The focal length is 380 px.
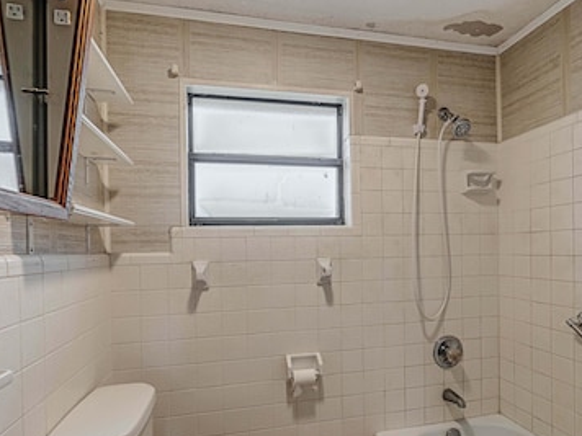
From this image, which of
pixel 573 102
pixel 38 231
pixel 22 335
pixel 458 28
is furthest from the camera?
pixel 458 28

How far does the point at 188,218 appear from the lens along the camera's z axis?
188cm

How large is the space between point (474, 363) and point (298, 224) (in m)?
1.26

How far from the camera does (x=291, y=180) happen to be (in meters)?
2.08

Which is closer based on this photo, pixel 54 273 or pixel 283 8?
pixel 54 273

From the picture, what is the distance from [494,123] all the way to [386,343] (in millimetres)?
1398

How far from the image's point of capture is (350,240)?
1.92m

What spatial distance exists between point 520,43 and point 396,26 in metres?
0.69

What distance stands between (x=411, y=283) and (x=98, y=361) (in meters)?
1.50

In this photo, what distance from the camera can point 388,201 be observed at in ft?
6.49

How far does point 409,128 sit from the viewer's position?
6.72ft

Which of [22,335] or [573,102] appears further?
[573,102]

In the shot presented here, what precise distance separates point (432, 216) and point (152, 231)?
1.42 meters

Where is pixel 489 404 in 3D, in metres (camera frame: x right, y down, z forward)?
(1.14, 1.07, 1.96)

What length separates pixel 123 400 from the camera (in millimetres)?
1357

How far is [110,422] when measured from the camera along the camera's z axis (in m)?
1.18

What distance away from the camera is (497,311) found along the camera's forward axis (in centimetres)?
202

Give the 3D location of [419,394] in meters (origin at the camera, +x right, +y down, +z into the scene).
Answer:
(0.70, 0.96, 1.89)

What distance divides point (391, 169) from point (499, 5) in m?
0.88

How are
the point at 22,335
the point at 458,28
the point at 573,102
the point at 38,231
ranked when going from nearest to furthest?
the point at 22,335, the point at 38,231, the point at 573,102, the point at 458,28

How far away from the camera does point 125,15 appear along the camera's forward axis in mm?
1903

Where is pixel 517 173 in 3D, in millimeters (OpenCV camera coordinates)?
(1238, -227, 1979)
